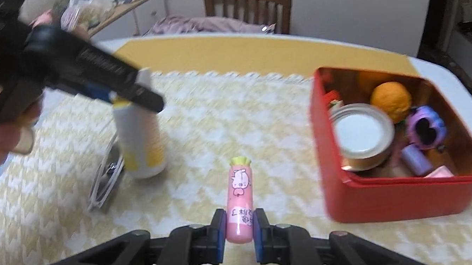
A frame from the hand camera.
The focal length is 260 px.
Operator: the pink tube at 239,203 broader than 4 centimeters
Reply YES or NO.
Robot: NO
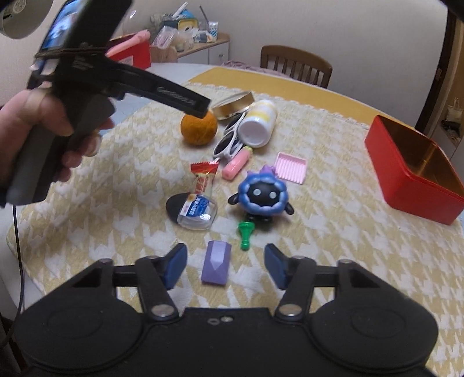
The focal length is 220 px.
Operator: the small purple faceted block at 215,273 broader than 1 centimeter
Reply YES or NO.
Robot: YES
